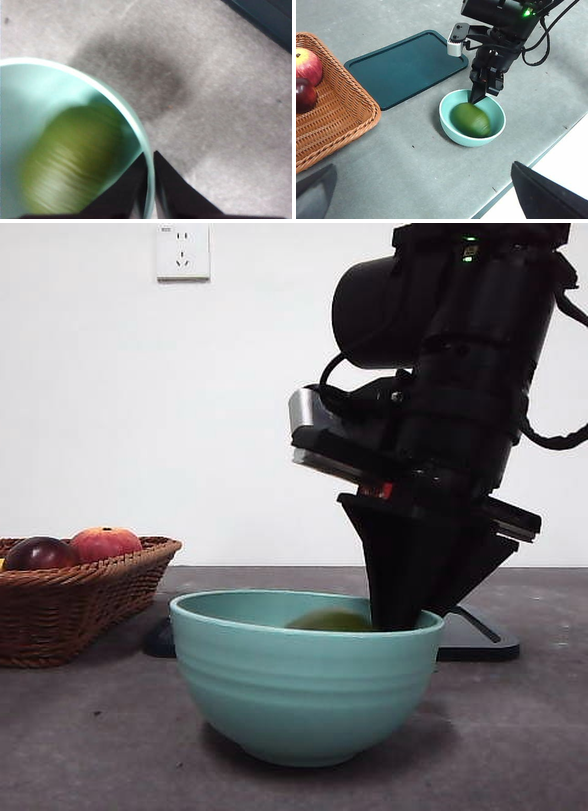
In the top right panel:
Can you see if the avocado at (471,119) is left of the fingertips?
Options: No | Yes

No

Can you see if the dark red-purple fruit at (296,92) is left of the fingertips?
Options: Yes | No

Yes

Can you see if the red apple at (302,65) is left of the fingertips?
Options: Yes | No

Yes

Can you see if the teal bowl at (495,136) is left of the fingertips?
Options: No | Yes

No

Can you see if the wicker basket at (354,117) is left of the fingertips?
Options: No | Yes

Yes

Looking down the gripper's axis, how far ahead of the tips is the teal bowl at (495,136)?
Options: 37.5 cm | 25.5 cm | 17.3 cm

25.5 cm

